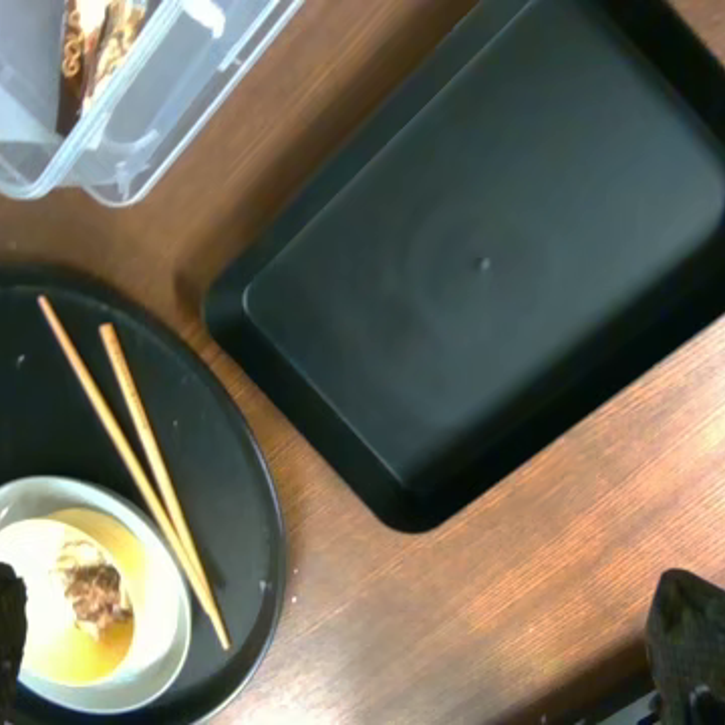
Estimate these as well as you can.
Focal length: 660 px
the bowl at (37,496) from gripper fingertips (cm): 42
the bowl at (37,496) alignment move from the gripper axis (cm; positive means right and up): -21, -20
